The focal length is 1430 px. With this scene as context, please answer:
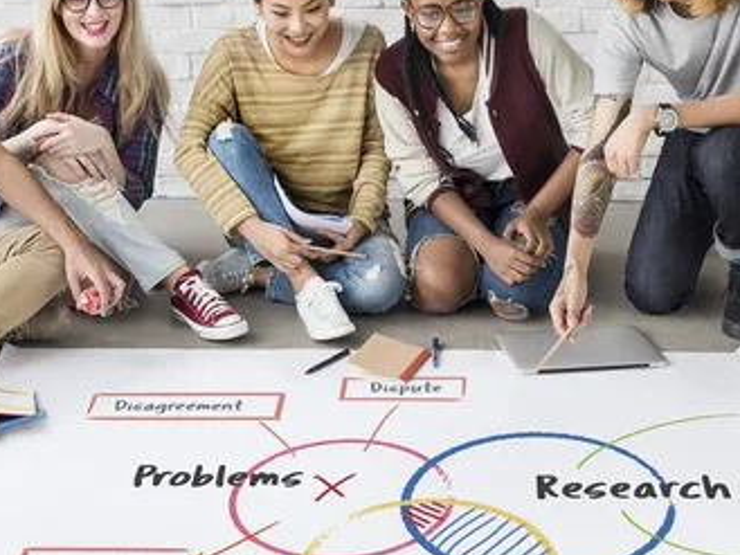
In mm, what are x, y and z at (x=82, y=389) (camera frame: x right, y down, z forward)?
(-540, 211, 2679)

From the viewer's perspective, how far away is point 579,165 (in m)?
2.90

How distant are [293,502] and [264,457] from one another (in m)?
0.16

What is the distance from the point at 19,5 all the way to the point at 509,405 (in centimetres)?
196

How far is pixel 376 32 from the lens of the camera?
314 centimetres

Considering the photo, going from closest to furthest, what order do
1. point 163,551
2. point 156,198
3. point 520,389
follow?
point 163,551
point 520,389
point 156,198

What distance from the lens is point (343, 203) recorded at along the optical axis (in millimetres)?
3194

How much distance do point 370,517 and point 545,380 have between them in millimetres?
600

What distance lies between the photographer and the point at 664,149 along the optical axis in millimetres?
3143

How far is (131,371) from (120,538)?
64 cm

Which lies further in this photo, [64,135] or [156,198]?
[156,198]

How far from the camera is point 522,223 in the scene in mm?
2993

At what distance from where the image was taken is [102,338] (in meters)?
2.96

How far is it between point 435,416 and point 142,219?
1.47m

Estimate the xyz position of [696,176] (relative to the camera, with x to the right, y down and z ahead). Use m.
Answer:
(0.69, -0.21, 3.03)

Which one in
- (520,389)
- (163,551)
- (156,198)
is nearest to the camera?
(163,551)

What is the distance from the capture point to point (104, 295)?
9.35 feet

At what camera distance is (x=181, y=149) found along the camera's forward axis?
3108 mm

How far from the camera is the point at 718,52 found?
2.91 metres

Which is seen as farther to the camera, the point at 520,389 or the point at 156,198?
the point at 156,198

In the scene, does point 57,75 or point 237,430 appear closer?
point 237,430

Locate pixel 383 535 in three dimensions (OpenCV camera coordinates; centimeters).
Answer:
(2, 39, 216)

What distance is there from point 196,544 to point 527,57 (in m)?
1.33
